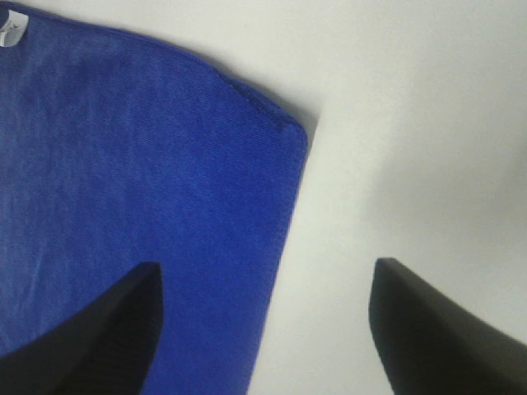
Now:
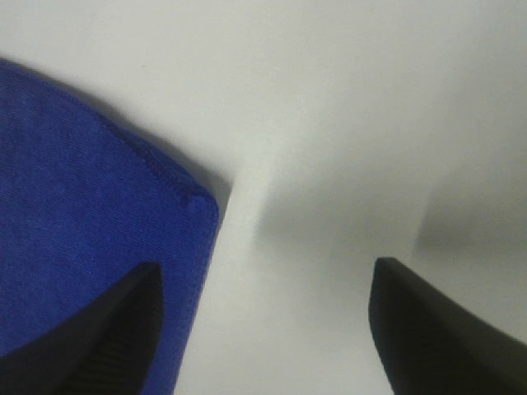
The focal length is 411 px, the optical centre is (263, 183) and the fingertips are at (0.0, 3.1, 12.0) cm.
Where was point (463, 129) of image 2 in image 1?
out of view
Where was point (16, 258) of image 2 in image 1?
[152, 190]
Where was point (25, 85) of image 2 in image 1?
[156, 52]
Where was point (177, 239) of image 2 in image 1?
[273, 166]
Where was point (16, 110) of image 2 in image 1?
[150, 73]
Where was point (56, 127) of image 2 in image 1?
[180, 83]
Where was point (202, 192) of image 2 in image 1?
[293, 122]
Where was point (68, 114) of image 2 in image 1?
[189, 72]
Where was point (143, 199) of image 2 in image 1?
[247, 135]
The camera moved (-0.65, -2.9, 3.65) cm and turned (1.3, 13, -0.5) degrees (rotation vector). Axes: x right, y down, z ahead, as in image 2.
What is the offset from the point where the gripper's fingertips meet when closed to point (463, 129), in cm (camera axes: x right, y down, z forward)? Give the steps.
In image 1: out of view, so can't triangulate
Estimated depth ≈ 14.2 cm
Right of the camera = (x - centre x) · depth / focal length = (463 - 263) · 14.2 / 411 = 6.9 cm
Down from the camera = (y - centre y) · depth / focal length = (129 - 183) · 14.2 / 411 = -1.9 cm
From the fingertips = (right, down, depth) - fingertips = (6.9, -1.9, 14.2) - (0.0, 3.1, 12.0) = (6.9, -5.0, 2.2) cm
Between the fingers? no
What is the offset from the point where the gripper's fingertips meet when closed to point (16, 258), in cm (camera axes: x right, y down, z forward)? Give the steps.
In image 1: (152, 190)
Lens distortion: small
Without the rotation = (152, 190) rotated by (-1.3, -13, 0.5) degrees = (43, 199)
Shift in y = 199 - 258 = -59 px
Pixels from centre = 199 - 183 = 16 px
Depth = (focal length · move down - pixels from centre · move ahead) / shift = (411 · (-2.9) - 16 · 3.65) / (-59) = (-1191.9 - 58.4) / (-59) = -1250.3 / (-59) = 21.2 cm
Right of the camera = (x - centre x) · depth / focal length = (16 - 263) · 21.2 / 411 = -12.7 cm
Down from the camera = (y - centre y) · depth / focal length = (258 - 183) · 21.2 / 411 = 3.9 cm
From the fingertips = (right, down, depth) - fingertips = (-12.7, 3.9, 21.2) - (0.0, 3.1, 12.0) = (-12.7, 0.8, 9.2) cm
Between the fingers? no
